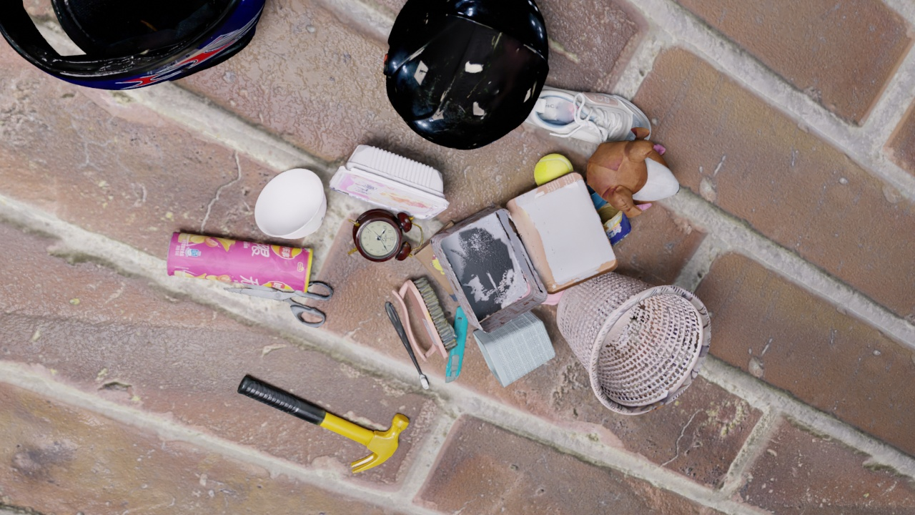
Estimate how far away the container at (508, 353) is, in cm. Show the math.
Edge pixels: (485, 361), (547, 331)
Physical size ≈ 12.1 cm
Size in pixels = √((547 - 485)² + (361 - 331)²) = 69 px
Focal length ≈ 660 px
Depth = focal length · physical size / size in pixels = 660 · 12.1 / 69 = 115.7 cm
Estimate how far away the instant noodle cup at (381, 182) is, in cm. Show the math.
Edge pixels: (339, 167), (448, 204)
Physical size ≈ 17.9 cm
Size in pixels = √((448 - 339)² + (204 - 167)²) = 115 px
Depth = focal length · physical size / size in pixels = 660 · 17.9 / 115 = 102.7 cm
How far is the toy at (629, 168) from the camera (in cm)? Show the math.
Edge pixels: (649, 129), (597, 193)
Physical size ≈ 13.4 cm
Size in pixels = √((649 - 597)² + (193 - 129)²) = 82 px
Depth = focal length · physical size / size in pixels = 660 · 13.4 / 82 = 107.9 cm
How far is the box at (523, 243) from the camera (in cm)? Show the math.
Edge pixels: (451, 287), (598, 214)
Physical size ≈ 26.8 cm
Size in pixels = √((598 - 451)² + (287 - 214)²) = 164 px
Depth = focal length · physical size / size in pixels = 660 · 26.8 / 164 = 107.9 cm
